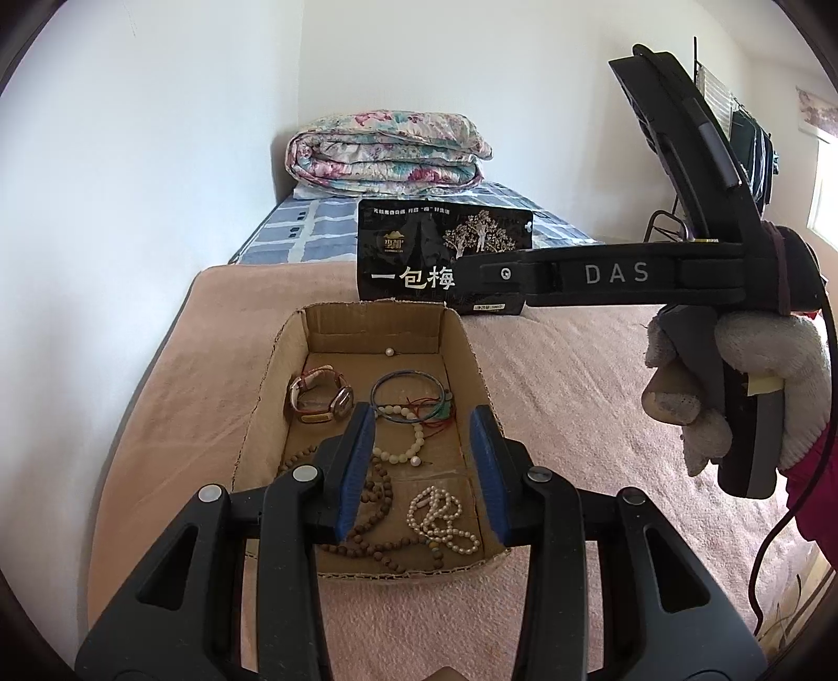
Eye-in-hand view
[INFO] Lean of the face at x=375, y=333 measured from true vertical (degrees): 16
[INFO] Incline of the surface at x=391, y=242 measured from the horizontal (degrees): 67
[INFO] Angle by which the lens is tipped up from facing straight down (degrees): 52
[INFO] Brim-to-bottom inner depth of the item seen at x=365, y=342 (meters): 0.05
